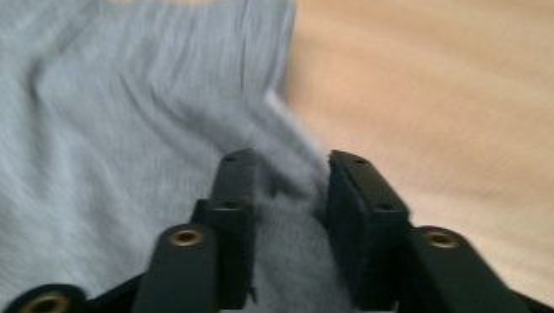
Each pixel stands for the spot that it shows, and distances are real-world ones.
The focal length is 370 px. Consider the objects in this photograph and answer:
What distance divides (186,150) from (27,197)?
46 millimetres

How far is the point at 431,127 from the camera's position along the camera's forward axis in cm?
14.9

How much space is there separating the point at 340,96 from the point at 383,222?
9.2cm

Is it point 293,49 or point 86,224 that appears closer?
point 86,224

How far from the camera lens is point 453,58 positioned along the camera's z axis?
16.6 cm

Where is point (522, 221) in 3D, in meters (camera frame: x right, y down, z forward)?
(0.087, 0.023, 0.131)

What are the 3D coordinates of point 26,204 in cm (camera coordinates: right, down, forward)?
(-7.0, 1.3, 9.9)

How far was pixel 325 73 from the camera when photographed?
0.16 m

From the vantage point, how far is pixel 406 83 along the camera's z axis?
6.25 inches

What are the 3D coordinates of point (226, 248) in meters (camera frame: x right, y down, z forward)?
(-0.010, 0.019, 0.074)

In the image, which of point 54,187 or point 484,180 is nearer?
point 54,187

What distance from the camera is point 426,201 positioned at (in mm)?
134

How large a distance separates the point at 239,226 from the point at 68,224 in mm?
54

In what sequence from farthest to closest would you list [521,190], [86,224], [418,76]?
[418,76], [521,190], [86,224]

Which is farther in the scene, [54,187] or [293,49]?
[293,49]

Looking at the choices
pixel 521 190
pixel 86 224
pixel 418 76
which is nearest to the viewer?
pixel 86 224

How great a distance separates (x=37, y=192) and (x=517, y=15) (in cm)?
21.2

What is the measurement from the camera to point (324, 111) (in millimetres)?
151

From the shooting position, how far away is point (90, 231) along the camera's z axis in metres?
0.10

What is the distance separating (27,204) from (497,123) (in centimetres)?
16.8

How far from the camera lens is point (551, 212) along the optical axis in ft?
0.44

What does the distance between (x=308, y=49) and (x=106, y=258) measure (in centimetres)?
12.0

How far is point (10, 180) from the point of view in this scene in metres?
0.10
